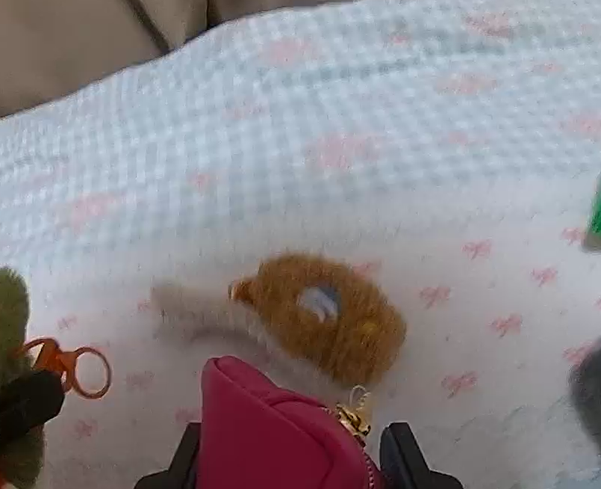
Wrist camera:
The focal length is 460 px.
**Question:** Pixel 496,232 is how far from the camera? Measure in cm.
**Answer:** That's 23.0 centimeters.

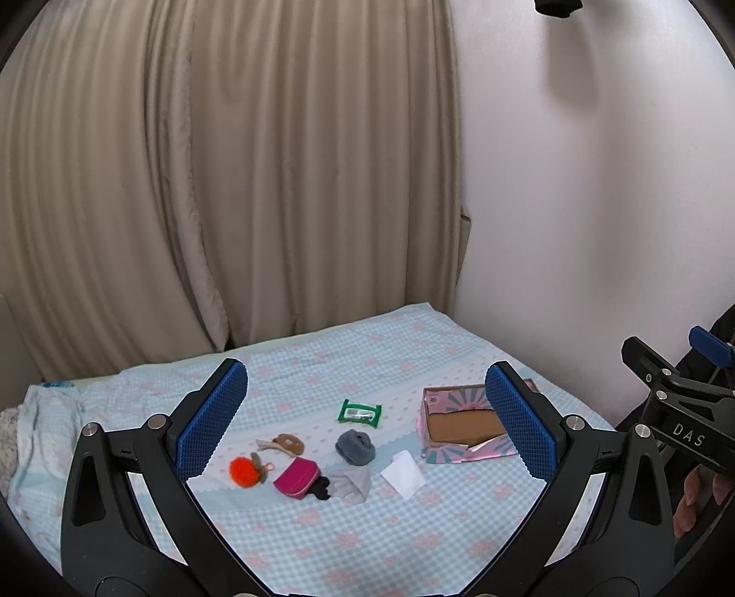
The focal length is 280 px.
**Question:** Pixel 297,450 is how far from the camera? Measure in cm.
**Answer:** That's 58.1 centimeters.

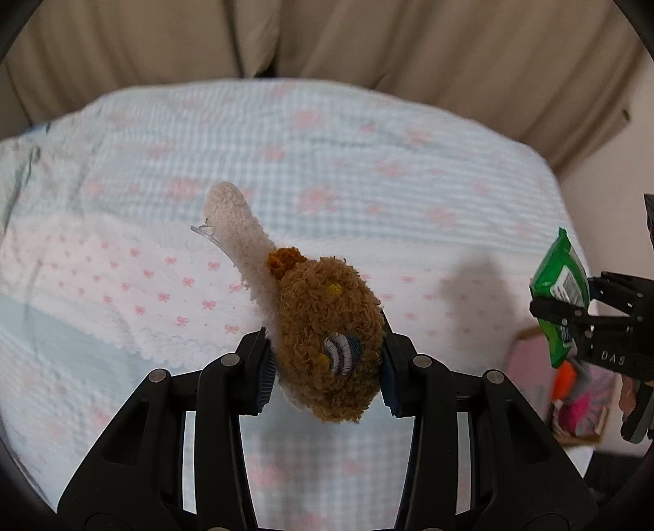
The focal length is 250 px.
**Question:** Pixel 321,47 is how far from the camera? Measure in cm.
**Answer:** That's 39.2 centimeters.

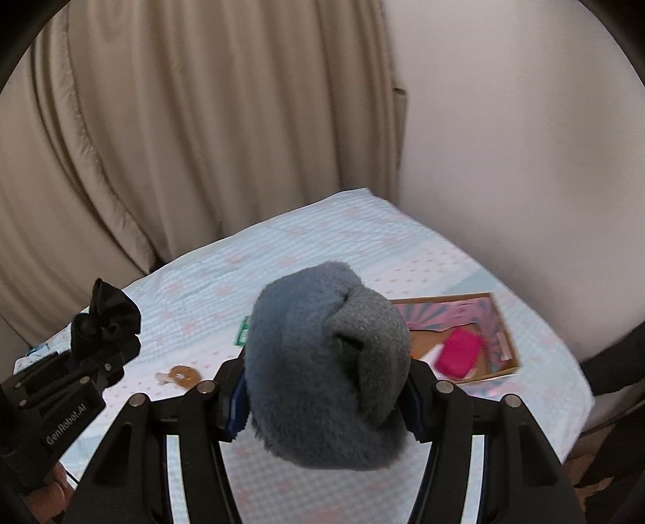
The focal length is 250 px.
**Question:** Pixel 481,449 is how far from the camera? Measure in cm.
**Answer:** That's 25.5 centimeters.

